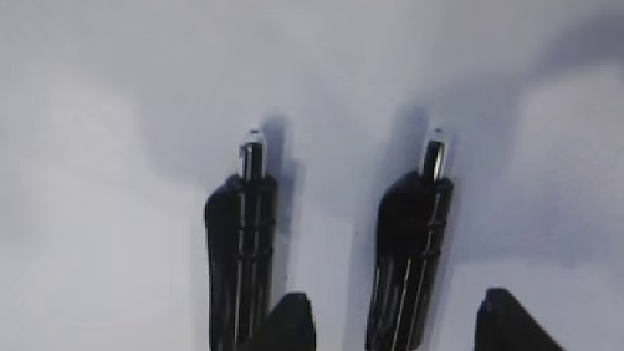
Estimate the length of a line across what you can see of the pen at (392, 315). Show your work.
True span ≈ 1.4 cm
Opposite edges: (369, 311), (425, 322)
Span in the image = √((425 − 369)² + (322 − 311)²) = 57 px
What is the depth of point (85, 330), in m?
0.16
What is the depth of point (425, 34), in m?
0.13
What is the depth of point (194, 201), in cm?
14.5
